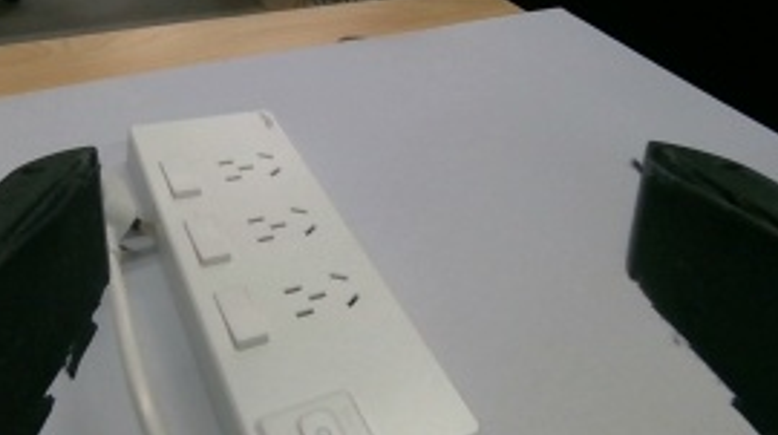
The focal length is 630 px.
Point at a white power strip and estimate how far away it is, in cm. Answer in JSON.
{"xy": [338, 404], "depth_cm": 23.0}
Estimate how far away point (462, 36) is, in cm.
56.3
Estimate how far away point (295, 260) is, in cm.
28.5
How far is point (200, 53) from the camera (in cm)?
50.5
